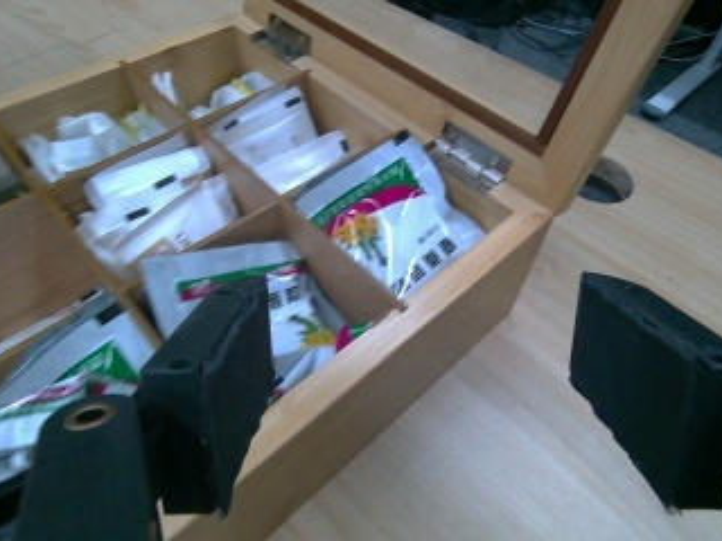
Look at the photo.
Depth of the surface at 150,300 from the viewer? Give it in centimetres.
The surface at 150,300 sits about 17.3 cm away.
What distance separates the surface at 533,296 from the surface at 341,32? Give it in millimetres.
Just about 173 mm.
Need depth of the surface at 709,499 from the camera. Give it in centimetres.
The camera is 6.8 cm from the surface at 709,499.
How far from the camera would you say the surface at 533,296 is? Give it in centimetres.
26.4 cm or so.
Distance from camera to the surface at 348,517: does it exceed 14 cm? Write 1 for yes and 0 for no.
1
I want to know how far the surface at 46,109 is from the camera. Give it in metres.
About 0.249 m from the camera.
